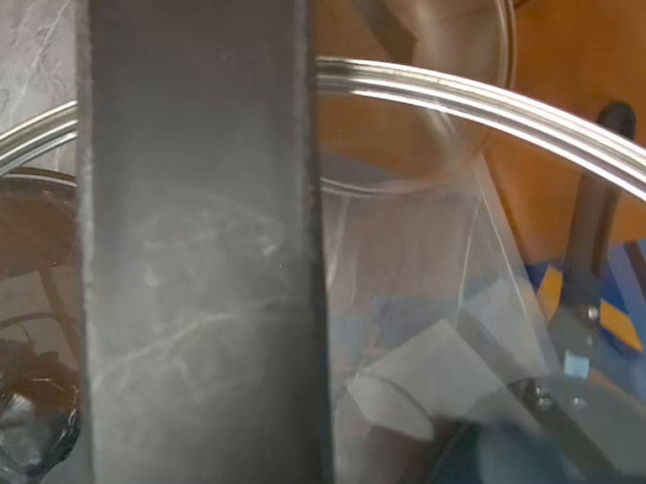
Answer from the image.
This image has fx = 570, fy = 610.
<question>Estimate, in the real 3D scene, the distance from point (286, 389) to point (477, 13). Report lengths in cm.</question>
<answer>Somewhere around 43 centimeters.</answer>
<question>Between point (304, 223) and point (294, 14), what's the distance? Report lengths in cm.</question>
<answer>Looks like 3 centimeters.</answer>
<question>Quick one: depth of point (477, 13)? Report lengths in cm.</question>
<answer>Maybe 45 centimeters.</answer>
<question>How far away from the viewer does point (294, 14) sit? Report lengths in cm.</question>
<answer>8 centimeters or so.</answer>
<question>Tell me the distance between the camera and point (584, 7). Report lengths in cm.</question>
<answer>About 48 centimeters from the camera.</answer>
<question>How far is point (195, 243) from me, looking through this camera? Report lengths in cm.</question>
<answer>I'd estimate 7 centimeters.</answer>
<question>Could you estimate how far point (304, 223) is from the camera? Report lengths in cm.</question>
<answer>Roughly 8 centimeters.</answer>
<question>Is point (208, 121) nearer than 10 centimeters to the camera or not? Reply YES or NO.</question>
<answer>YES</answer>
